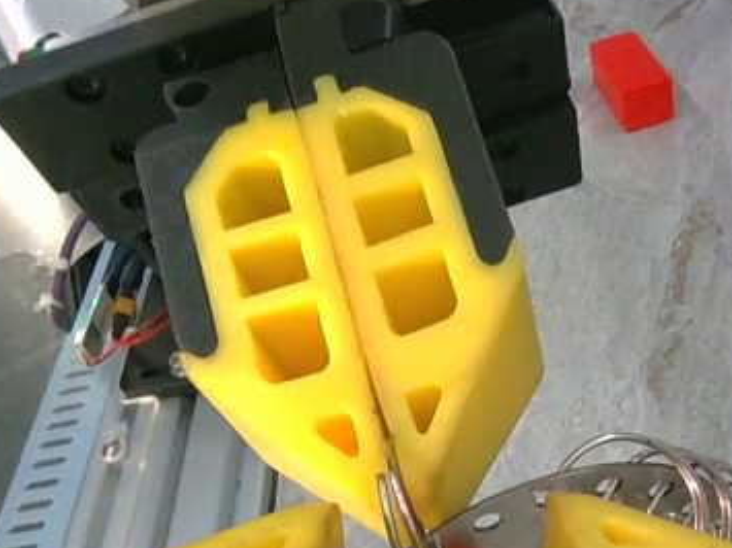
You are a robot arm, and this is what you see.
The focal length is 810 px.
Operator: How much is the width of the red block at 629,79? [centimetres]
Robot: Around 3.7 cm.
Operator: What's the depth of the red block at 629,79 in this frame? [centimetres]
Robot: Around 45.8 cm.
